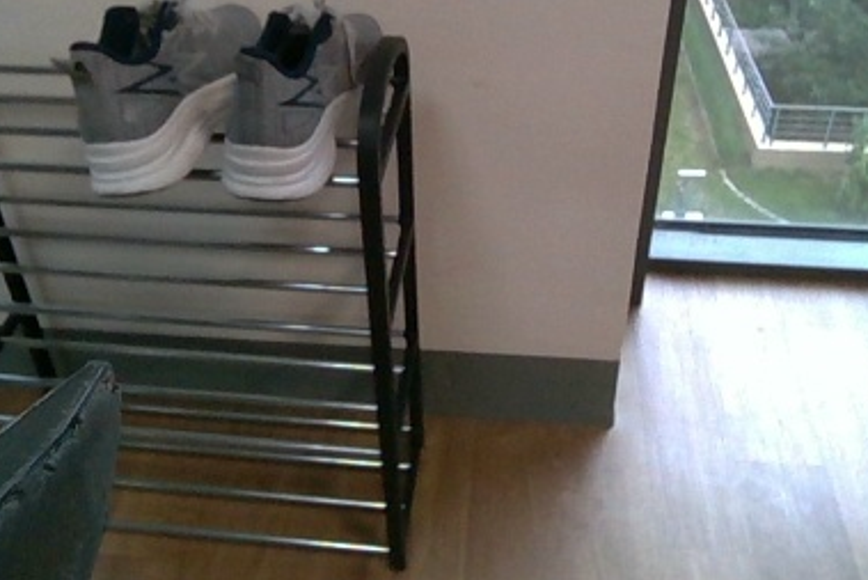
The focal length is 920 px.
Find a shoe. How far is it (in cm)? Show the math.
Location: (156, 79)
Edge pixels: (152, 2), (189, 168)
Span in the image = sqrt((189 - 152)^2 + (168 - 2)^2) = 170 px
Real span ≈ 13.5 cm
Distance from the camera = focal length * real span / span in the image = 920 * 13.5 / 170 = 73.1 cm
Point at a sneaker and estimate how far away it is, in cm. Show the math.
Location: (298, 72)
Edge pixels: (254, 198), (322, 8)
Span in the image = sqrt((322 - 254)^2 + (198 - 8)^2) = 202 px
Real span ≈ 16.0 cm
Distance from the camera = focal length * real span / span in the image = 920 * 16.0 / 202 = 72.9 cm
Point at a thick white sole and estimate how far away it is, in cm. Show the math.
Location: (145, 163)
Edge pixels: (92, 182), (228, 114)
Span in the image = sqrt((228 - 92)^2 + (182 - 114)^2) = 152 px
Real span ≈ 12.2 cm
Distance from the camera = focal length * real span / span in the image = 920 * 12.2 / 152 = 73.8 cm
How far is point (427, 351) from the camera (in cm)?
105.2
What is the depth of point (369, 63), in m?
0.721
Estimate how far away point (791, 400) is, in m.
1.156
